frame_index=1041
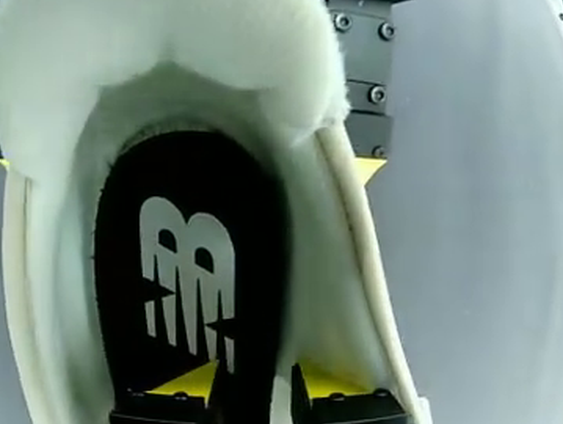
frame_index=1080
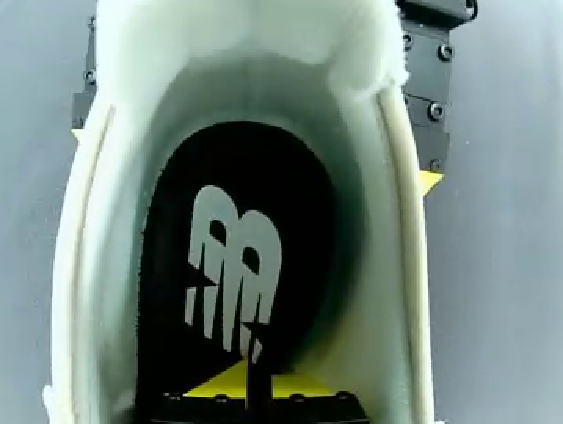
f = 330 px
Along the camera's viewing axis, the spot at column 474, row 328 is six inches out.
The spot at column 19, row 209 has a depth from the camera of five inches.
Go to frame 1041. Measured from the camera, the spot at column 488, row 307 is seven inches away.
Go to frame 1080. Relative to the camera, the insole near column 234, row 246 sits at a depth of four inches.
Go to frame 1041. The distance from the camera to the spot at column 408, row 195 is seven inches.
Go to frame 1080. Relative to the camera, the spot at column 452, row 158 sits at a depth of six inches.
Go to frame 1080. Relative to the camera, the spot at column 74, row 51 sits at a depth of six inches.
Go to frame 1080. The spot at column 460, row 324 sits six inches from the camera.
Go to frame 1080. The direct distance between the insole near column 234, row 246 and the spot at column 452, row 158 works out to five inches.
